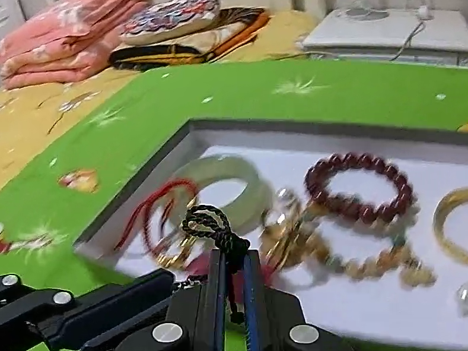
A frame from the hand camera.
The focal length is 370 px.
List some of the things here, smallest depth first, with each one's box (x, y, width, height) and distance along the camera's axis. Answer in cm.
- pale green jade bangle: [170, 155, 102, 78], 25.1 cm
- dark red bead bracelet: [305, 153, 110, 71], 26.1 cm
- pink folded quilt: [3, 30, 117, 59], 128.8 cm

